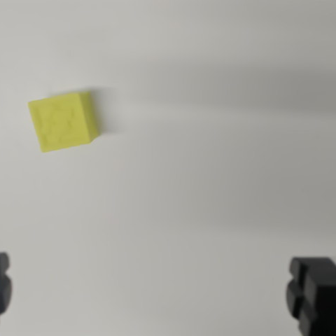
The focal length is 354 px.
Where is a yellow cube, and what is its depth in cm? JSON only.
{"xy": [61, 121], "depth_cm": 37.3}
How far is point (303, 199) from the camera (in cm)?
44.3
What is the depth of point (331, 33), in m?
0.393
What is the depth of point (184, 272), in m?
0.473
